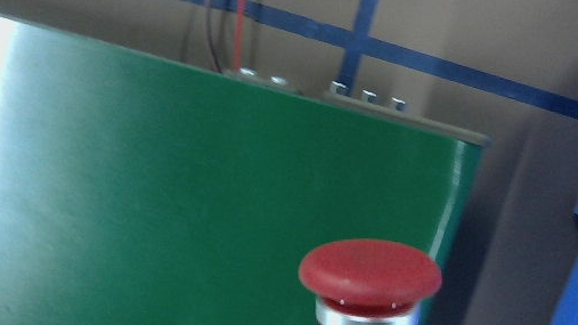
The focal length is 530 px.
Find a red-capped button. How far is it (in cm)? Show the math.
Pixel: (364, 277)
Edges: (300, 278), (440, 278)
Size in the image = 440 − 300 = 140 px
True size ≈ 3.9 cm
Distance = focal length × true size ÷ size in the image = 530 × 3.9 ÷ 140 = 14.8 cm
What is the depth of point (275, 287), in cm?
25.1
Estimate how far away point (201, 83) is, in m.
0.23
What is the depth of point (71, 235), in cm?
24.3
